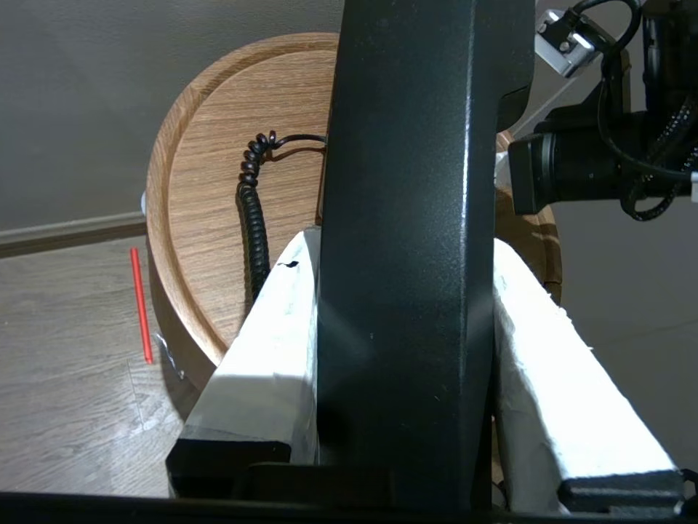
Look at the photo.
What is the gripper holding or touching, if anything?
The gripper's white fingers are on either side of a long black object and appear to be holding it.
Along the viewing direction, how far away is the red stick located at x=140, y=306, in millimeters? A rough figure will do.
949 millimetres.
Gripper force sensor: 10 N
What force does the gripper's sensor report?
The gripper's sensor reports a force of 10 N.
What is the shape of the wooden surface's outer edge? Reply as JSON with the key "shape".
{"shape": "round"}
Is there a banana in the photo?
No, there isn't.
